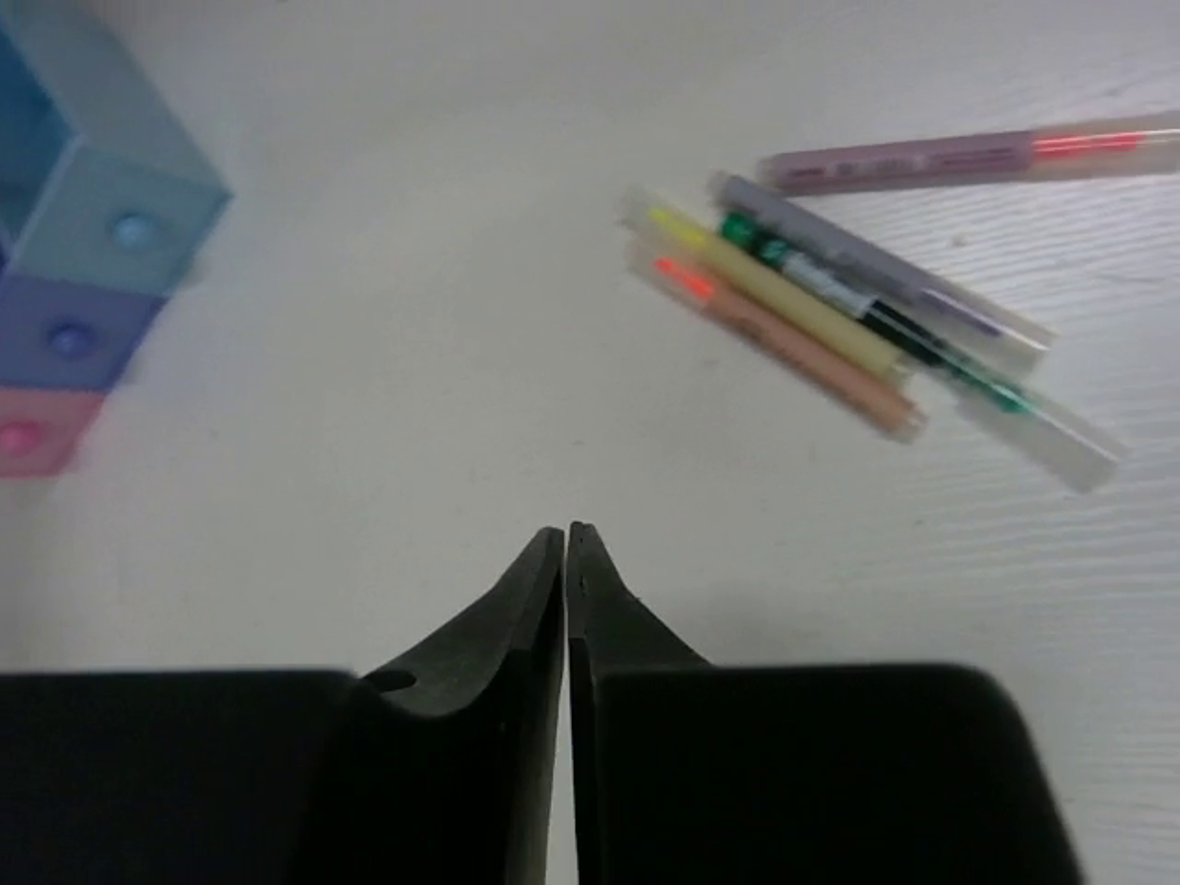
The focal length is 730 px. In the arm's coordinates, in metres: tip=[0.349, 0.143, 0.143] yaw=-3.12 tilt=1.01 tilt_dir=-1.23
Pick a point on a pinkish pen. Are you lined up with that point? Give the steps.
Pinkish pen: pixel (957, 159)
Where the gripper would land if lowered straight down: (736, 518)
Offset right in the picture ≈ 0.075 m
Offset up in the picture ≈ 0.108 m
Picture right, in the arm's axes = (cos(yaw), sin(yaw)) = (cos(-3.12), sin(-3.12)) = (-1.000, -0.022)
Picture up, in the arm's axes = (-sin(yaw), cos(yaw)) = (0.022, -1.000)
Move = offset right × picture right + offset up × picture up = 0.075 × (-1.000, -0.022) + 0.108 × (0.022, -1.000) = (-0.073, -0.110) m
New position = tip + move = (0.349, 0.143) + (-0.073, -0.110) = (0.276, 0.033) m
Length of the move = √((-0.073)² + (-0.110)²) = 0.132 m
Lined up (within 0.02 m)? 0.132 ≥ 0.02, so no
